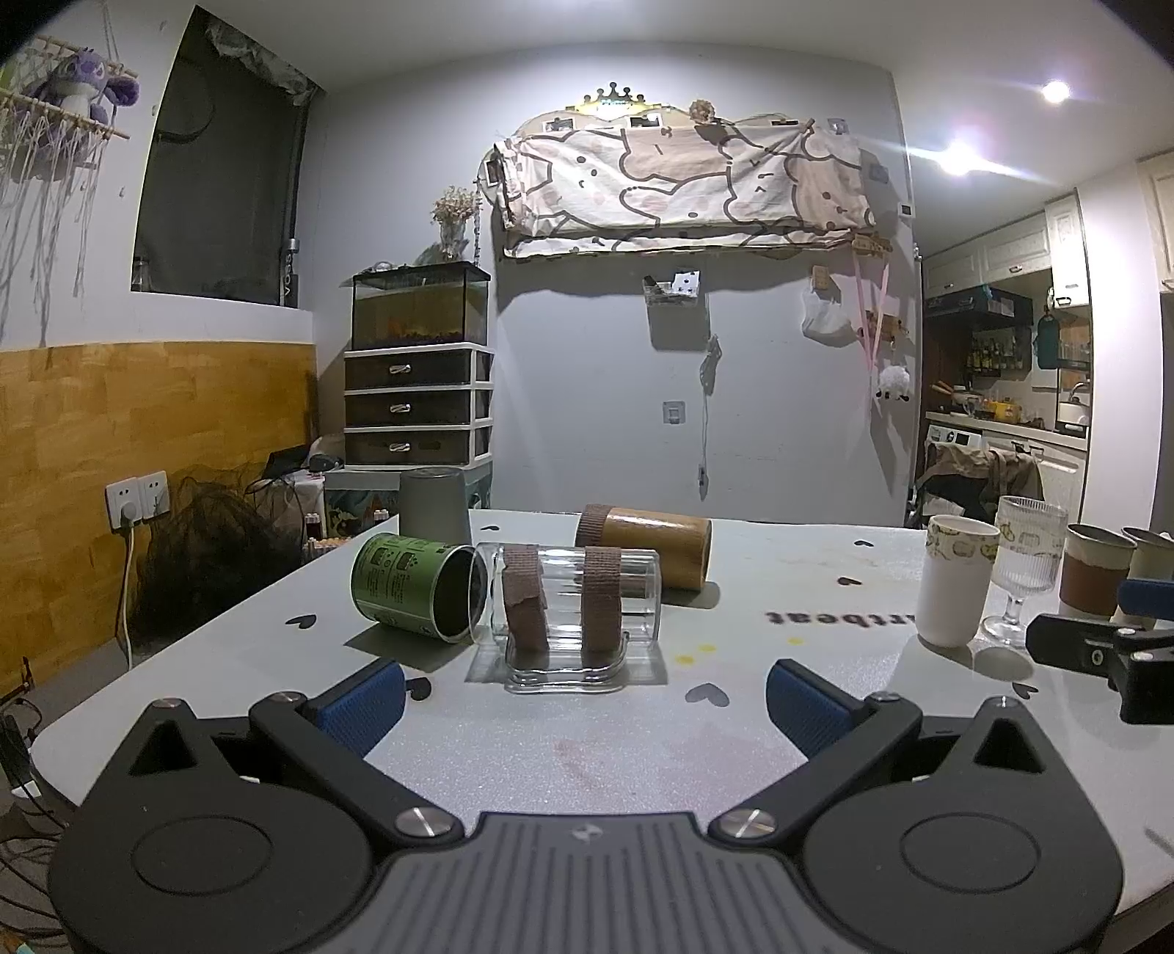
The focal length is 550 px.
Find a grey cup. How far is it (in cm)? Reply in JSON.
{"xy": [434, 505], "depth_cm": 47.3}
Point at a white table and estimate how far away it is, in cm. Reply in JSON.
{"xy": [588, 756], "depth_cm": 28.1}
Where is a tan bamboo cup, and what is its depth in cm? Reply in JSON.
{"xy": [676, 547], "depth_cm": 49.1}
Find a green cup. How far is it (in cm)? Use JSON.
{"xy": [414, 586], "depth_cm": 37.8}
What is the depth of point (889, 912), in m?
0.041
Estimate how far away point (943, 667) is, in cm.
34.9
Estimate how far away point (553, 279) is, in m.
1.284
